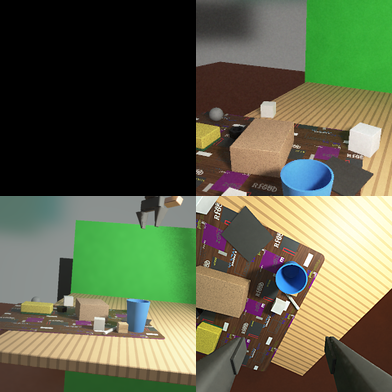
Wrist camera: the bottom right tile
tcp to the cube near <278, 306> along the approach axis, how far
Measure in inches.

11.9 in

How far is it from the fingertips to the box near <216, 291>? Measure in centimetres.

34.4 cm

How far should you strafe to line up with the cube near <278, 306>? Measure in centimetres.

left by 3.9 cm

